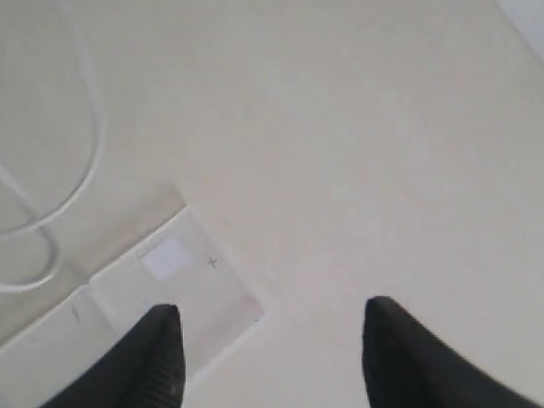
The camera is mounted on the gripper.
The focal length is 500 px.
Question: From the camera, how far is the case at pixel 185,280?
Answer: roughly 0.399 metres

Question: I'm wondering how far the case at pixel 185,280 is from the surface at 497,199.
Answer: roughly 0.303 metres

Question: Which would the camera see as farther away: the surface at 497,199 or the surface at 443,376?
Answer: the surface at 497,199

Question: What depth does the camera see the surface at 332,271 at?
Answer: roughly 0.430 metres

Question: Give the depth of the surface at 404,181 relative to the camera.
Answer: roughly 0.461 metres

